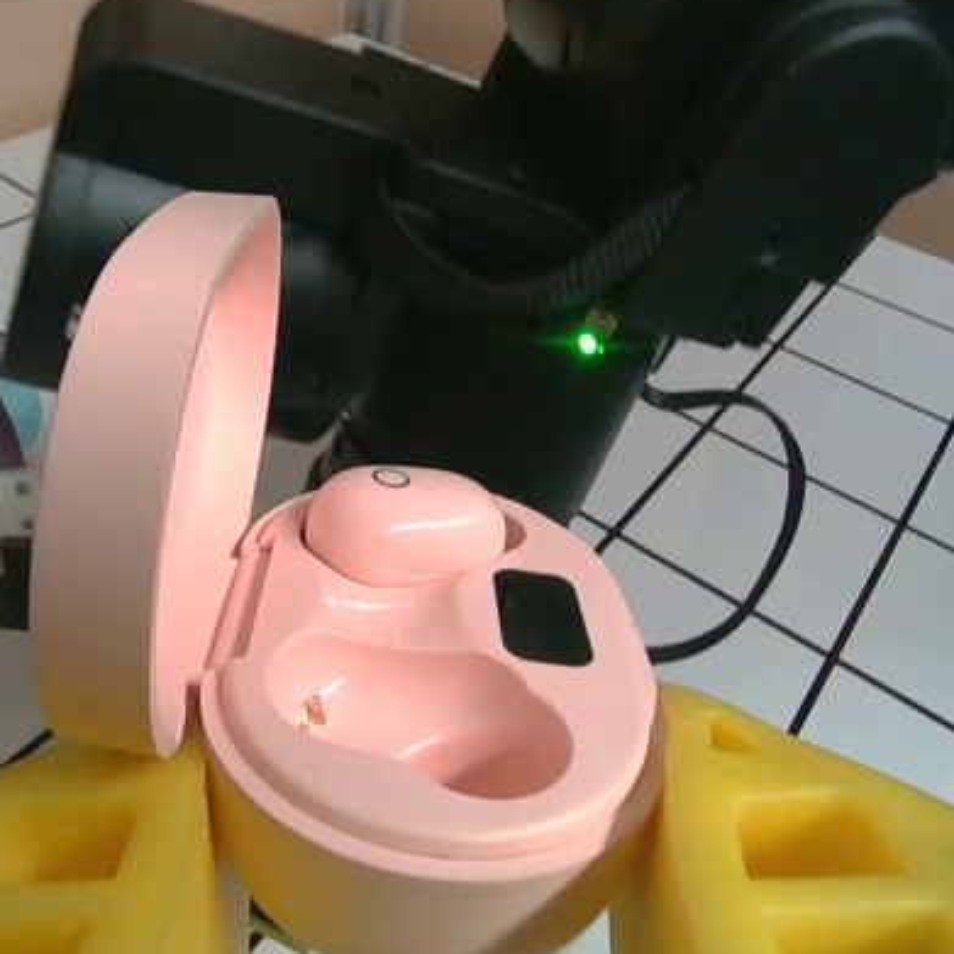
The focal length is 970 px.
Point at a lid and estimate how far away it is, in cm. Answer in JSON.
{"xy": [162, 394], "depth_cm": 6.3}
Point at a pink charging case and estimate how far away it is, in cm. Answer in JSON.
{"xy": [406, 662], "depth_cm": 8.4}
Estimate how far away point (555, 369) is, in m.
0.176
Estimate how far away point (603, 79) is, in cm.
14.7
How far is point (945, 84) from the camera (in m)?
0.132
